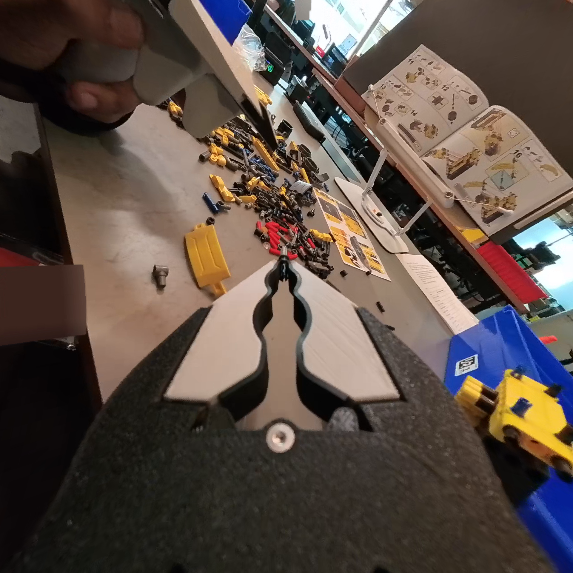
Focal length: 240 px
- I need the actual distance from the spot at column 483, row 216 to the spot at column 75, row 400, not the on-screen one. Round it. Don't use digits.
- Fifty-seven centimetres.
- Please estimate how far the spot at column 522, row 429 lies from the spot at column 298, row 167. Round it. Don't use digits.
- Forty-six centimetres.
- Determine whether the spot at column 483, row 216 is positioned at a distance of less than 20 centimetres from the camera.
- No.
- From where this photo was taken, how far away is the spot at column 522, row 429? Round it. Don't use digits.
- Eleven centimetres.
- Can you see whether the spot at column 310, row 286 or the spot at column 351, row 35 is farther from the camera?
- The spot at column 351, row 35.
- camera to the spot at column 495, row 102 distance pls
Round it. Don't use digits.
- Thirty-nine centimetres.
